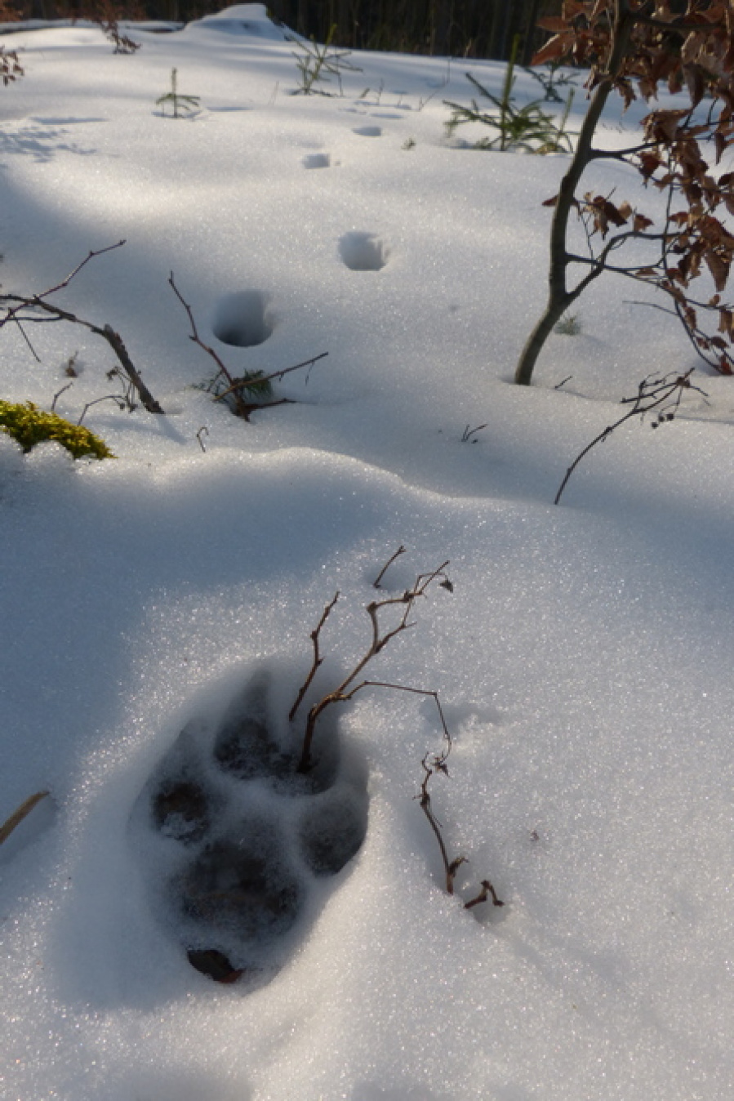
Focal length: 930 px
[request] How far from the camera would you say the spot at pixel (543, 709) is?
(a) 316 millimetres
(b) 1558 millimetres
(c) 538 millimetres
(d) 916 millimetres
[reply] a
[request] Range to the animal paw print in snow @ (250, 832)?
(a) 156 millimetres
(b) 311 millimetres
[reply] b
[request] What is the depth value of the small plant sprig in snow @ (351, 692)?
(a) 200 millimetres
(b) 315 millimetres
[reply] b
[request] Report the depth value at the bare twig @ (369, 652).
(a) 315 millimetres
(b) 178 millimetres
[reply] a
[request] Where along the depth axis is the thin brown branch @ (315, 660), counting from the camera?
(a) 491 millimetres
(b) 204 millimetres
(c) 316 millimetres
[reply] c
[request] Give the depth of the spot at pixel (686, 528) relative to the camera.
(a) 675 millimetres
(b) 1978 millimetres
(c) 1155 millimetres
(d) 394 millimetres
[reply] d
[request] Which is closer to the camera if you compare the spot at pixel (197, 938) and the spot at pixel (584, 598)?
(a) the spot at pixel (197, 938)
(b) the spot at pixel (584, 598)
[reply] a
